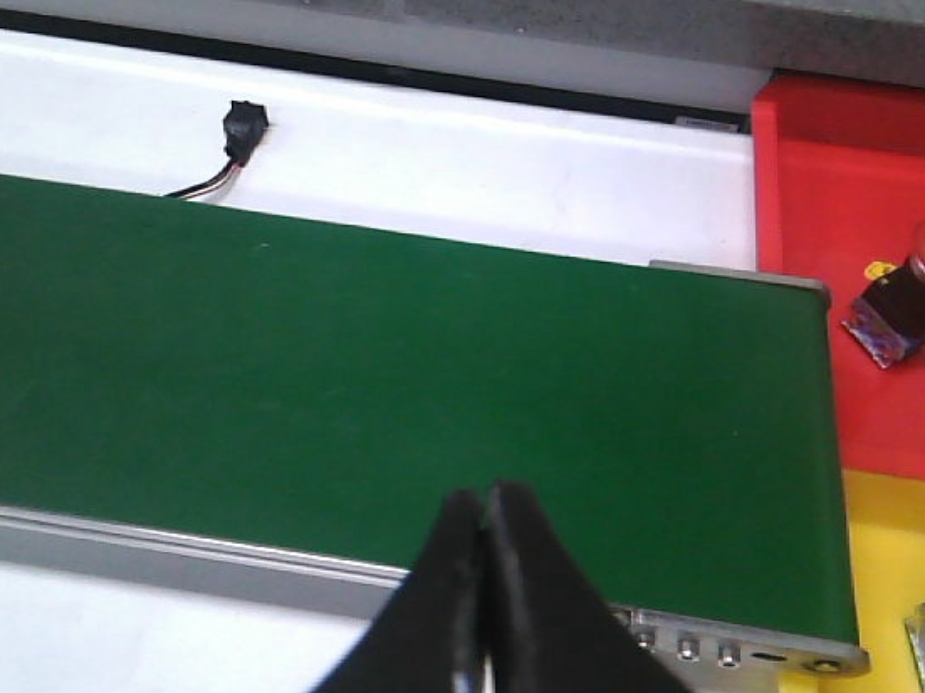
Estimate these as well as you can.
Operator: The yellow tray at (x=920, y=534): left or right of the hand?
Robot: Hmm, right.
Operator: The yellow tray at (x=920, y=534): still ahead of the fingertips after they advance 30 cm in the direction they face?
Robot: No
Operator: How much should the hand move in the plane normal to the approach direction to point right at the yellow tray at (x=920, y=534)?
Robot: You'd move 19.2 cm to the right and 14.3 cm down.
